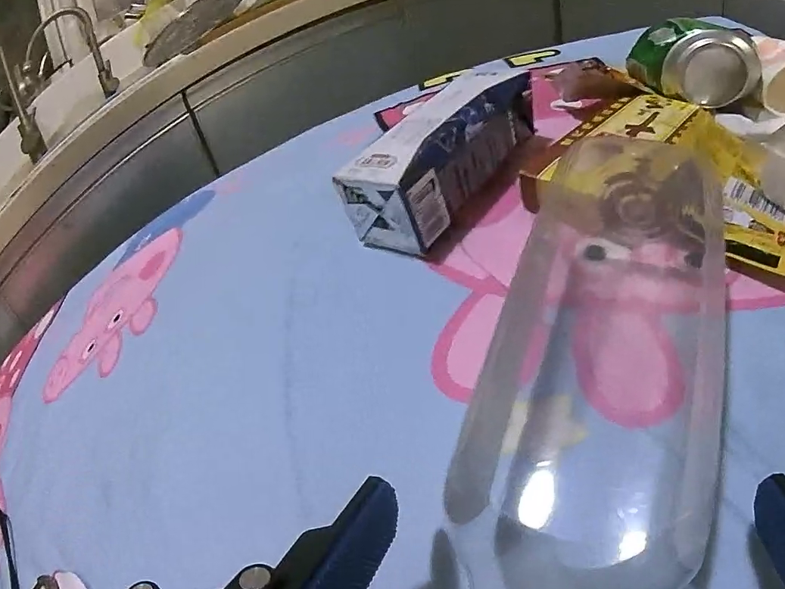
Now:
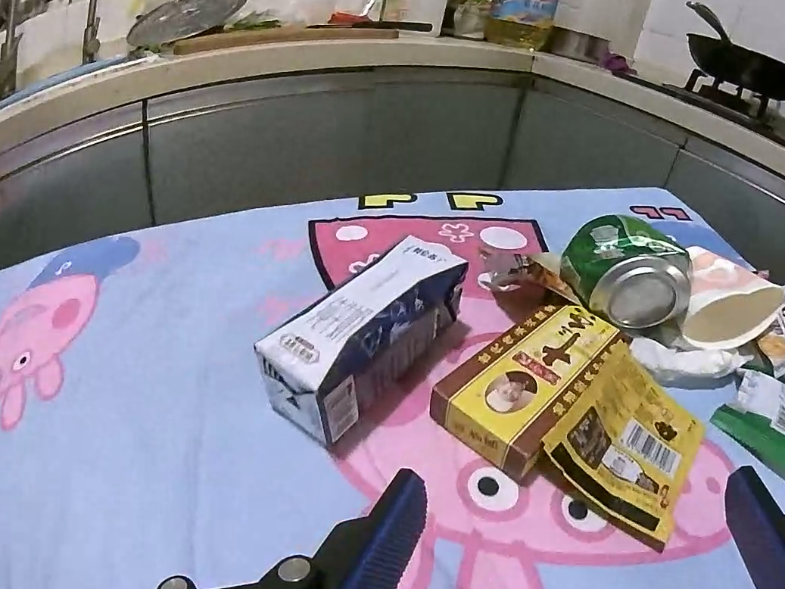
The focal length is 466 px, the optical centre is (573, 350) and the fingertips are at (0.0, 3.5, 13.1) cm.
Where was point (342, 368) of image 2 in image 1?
[421, 163]
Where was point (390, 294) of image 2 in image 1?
[457, 103]
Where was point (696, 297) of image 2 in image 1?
[767, 68]
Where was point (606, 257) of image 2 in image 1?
[666, 44]
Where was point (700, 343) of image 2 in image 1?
out of view
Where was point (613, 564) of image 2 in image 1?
[741, 308]
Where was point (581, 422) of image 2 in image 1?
[678, 171]
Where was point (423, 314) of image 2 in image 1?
[496, 115]
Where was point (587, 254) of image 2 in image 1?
[648, 50]
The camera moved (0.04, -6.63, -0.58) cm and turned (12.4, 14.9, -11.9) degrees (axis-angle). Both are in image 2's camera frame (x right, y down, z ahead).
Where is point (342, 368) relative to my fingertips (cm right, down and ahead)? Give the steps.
In image 1: (421, 163)
Lens distortion: too large to triangulate
Estimated depth ≈ 18.1 cm
Right of the camera ≈ -9.9 cm
Down from the camera ≈ 0.7 cm
Offset = (right, down, depth) - fingertips = (-9.9, 0.7, 18.1) - (0.0, 3.5, 13.1) = (-9.9, -2.8, 5.0) cm
Would closing now pinch that exact spot? no
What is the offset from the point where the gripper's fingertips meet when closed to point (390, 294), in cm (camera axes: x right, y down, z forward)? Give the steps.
In image 1: (457, 103)
Lens distortion: too large to triangulate
Estimated depth ≈ 21.6 cm
Right of the camera ≈ -9.1 cm
Down from the camera ≈ -2.8 cm
Offset = (right, down, depth) - fingertips = (-9.1, -2.8, 21.6) - (0.0, 3.5, 13.1) = (-9.1, -6.3, 8.5) cm
Would closing now pinch that exact spot? no
